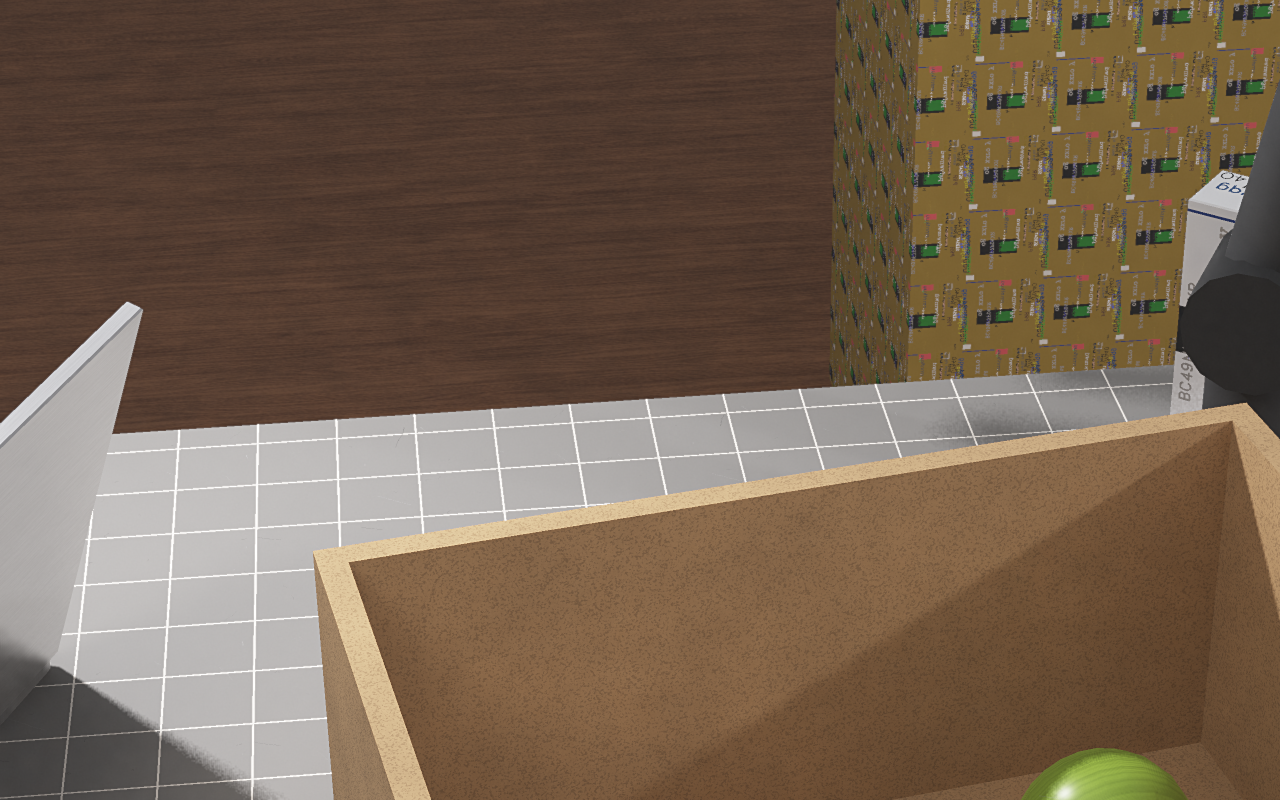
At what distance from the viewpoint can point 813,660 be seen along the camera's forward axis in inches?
48.77

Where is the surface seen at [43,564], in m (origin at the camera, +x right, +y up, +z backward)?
(-0.263, -0.073, -1.302)

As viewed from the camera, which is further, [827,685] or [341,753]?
[827,685]

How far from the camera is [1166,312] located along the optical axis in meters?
2.75

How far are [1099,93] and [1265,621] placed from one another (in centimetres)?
144.8

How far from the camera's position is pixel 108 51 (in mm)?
4077

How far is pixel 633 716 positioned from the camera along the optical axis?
1.23 meters

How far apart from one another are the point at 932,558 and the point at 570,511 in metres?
0.16

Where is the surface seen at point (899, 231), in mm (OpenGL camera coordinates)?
(241, 157, -2743)

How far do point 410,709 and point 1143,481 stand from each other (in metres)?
0.32

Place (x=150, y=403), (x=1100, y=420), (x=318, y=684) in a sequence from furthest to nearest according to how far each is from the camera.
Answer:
(x=150, y=403) → (x=1100, y=420) → (x=318, y=684)

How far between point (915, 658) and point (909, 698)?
0.81 inches

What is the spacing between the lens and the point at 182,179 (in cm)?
371.9

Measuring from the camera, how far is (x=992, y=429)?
1567 mm

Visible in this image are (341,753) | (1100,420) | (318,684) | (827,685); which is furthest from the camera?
(1100,420)

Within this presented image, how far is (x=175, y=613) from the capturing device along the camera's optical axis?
1428mm

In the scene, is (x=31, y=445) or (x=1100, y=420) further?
(x=1100, y=420)

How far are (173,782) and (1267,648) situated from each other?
0.48 meters

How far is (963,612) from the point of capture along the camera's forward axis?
124.8 cm

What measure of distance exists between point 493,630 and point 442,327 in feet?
7.21

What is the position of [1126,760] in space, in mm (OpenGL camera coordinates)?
(196, -145, -1189)

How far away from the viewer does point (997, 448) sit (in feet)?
4.00

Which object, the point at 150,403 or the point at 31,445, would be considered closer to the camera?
the point at 31,445
